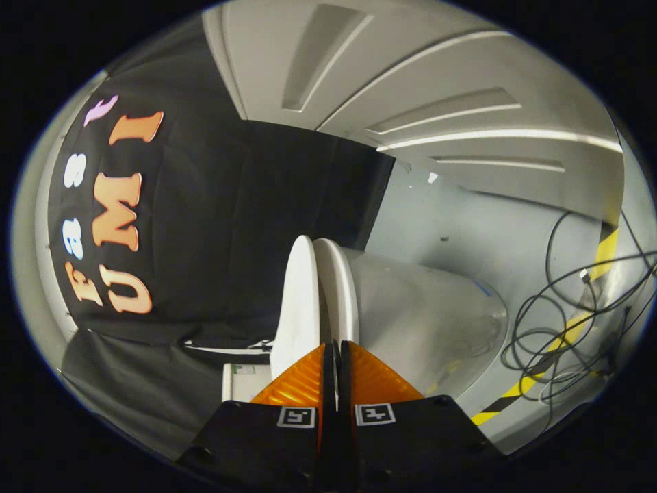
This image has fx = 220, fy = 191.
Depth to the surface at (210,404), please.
30.4 inches
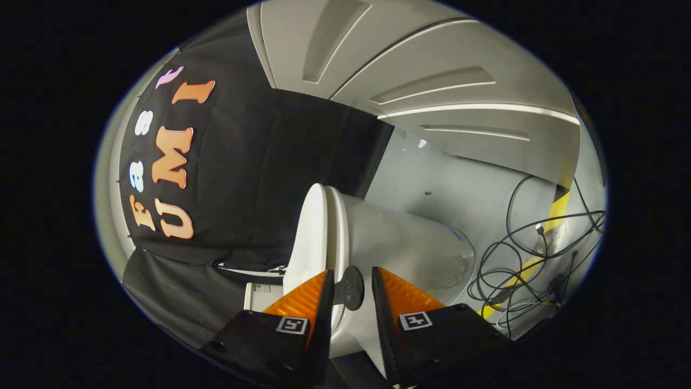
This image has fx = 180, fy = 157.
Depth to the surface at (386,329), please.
2.4 inches
